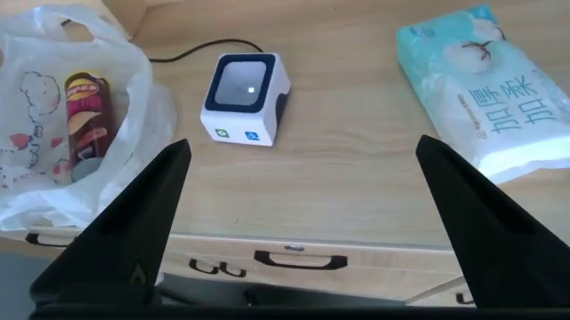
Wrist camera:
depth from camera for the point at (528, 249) ~72 millimeters
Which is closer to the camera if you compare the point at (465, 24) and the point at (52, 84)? The point at (465, 24)
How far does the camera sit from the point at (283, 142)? ~399 millimeters
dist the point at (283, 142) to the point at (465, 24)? ~274 millimeters
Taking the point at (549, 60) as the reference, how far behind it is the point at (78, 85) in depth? ~69 millimeters
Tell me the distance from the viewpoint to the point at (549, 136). ~276 millimeters
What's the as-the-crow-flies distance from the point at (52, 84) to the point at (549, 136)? ~670 millimeters
